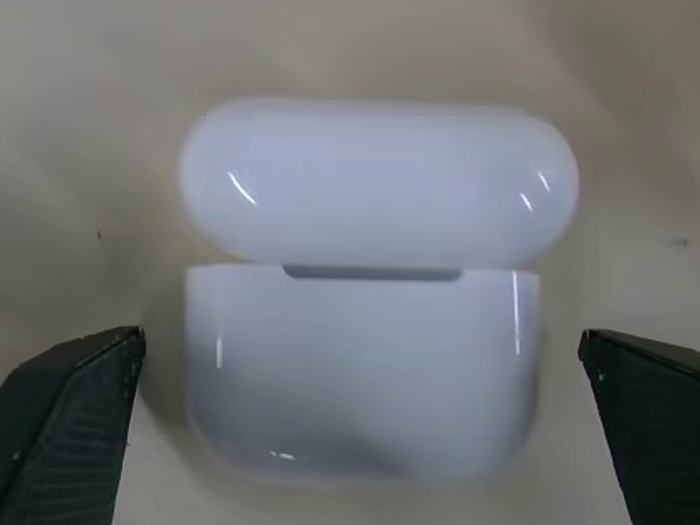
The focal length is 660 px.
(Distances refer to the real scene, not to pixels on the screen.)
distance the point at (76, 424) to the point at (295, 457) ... 1.1in
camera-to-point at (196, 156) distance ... 3.1in
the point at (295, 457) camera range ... 3.3in
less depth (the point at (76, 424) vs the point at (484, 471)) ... The point at (76, 424)
